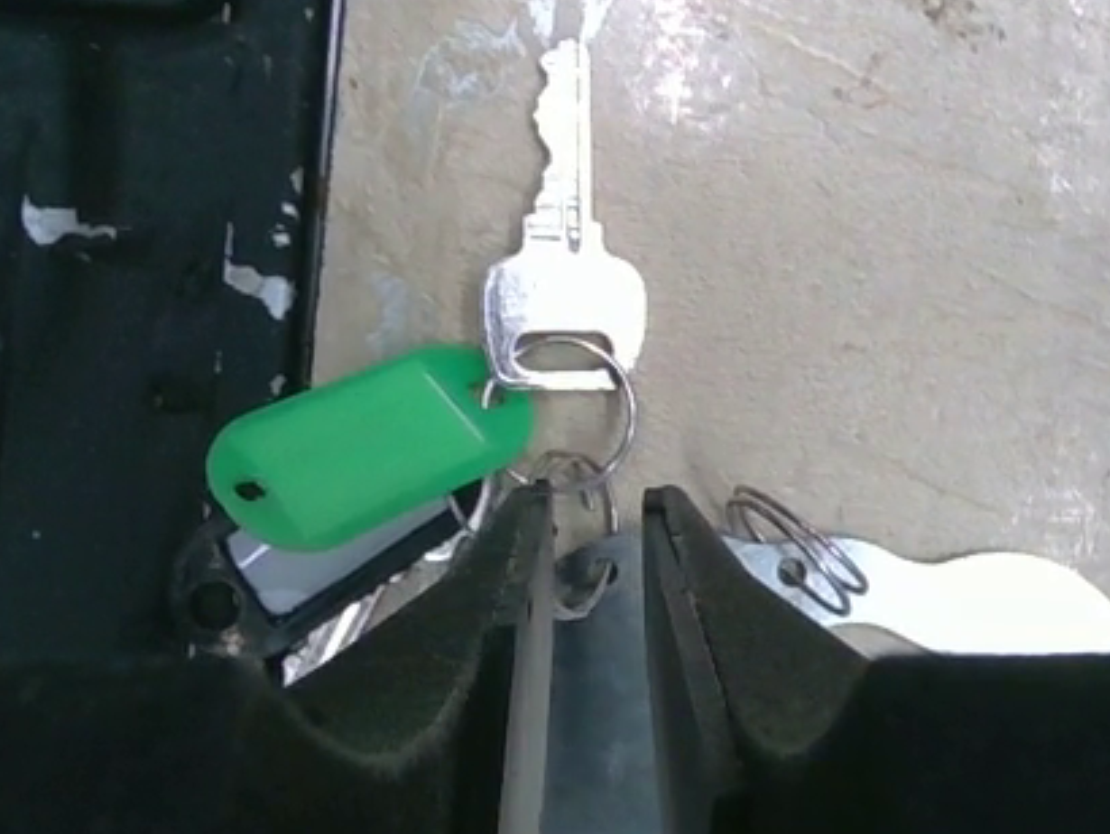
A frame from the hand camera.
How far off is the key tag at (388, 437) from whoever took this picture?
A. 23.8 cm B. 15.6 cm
B
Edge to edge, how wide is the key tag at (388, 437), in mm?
19 mm
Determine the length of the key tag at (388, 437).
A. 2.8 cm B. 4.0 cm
B
